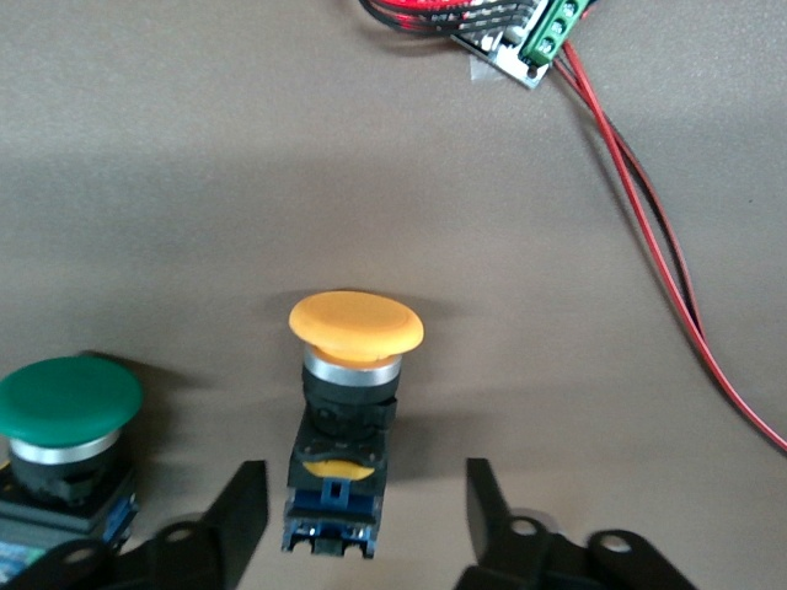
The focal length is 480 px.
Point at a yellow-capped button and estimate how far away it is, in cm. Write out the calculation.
Pixel: (357, 326)
Endpoints: (290, 327), (422, 327)
Size in pixels = 422 - 290 = 132 px
Real size ~ 3.7 cm
Distance from the camera = focal length * real size / size in pixels = 480 * 3.7 / 132 = 13.5 cm
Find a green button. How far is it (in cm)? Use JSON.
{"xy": [69, 400], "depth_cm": 14.1}
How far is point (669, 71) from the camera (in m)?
0.137
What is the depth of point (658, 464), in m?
0.179
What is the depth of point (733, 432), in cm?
17.6
